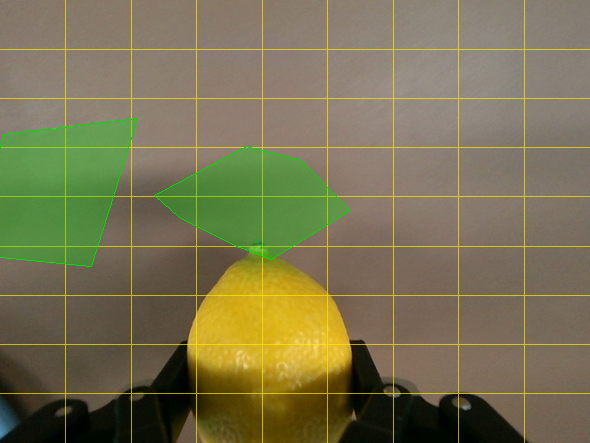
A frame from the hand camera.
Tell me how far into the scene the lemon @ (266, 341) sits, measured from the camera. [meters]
I'd say 0.115m.
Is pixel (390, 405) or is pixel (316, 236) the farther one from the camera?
Pixel (316, 236) is deeper.
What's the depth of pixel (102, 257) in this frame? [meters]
Roughly 0.227m.
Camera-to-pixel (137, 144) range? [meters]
0.210m.
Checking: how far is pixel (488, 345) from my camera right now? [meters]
Looks like 0.237m.
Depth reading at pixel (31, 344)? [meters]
Around 0.241m.
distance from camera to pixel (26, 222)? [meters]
About 0.222m from the camera.
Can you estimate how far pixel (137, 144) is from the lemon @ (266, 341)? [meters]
Best guess: 0.153m.
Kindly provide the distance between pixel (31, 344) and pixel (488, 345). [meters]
The distance is about 0.309m.
